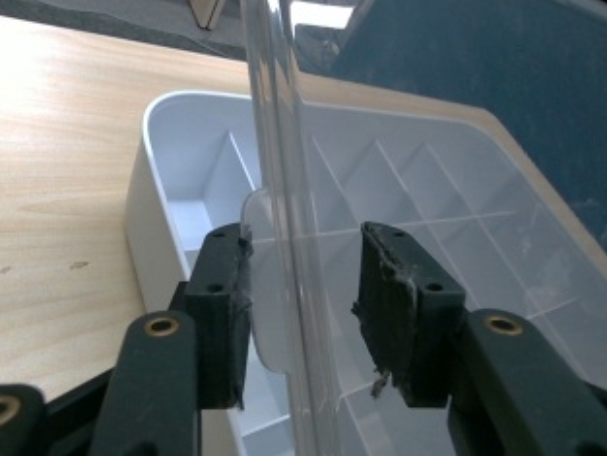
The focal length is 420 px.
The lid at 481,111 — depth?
Approximately 0.197 m.
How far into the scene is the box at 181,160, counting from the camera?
Approximately 0.235 m.
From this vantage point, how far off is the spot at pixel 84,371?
Approximately 0.184 m.
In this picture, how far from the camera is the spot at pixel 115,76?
Approximately 0.296 m.
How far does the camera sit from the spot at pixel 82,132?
Approximately 0.255 m.
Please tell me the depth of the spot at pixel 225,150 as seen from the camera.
Approximately 0.241 m.
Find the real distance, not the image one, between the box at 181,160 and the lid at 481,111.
Approximately 0.156 m.
